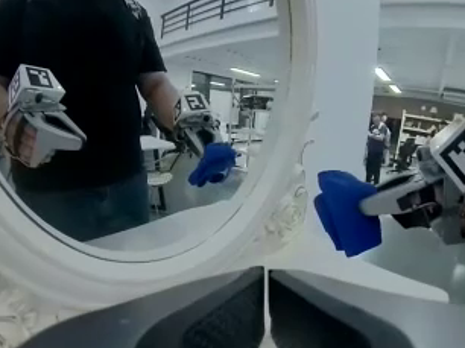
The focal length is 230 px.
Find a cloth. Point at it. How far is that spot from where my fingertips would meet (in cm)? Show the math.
Where the fingertips would meet: pixel (274, 262), depth ≈ 11.0 cm
Cloth: pixel (348, 215), depth ≈ 32.7 cm
Forward = object depth - fingertip depth = 32.7 - 11.0 = 21.7 cm
Right of the fingertips ≈ 12.7 cm
Down from the fingertips ≈ 3.4 cm
Straight-line distance = √(forward² + right² + down²) = √(21.7² + 12.7² + 3.4²) = 25.4 cm
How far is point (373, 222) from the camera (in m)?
0.321
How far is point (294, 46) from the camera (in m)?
0.419
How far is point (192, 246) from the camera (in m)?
0.335
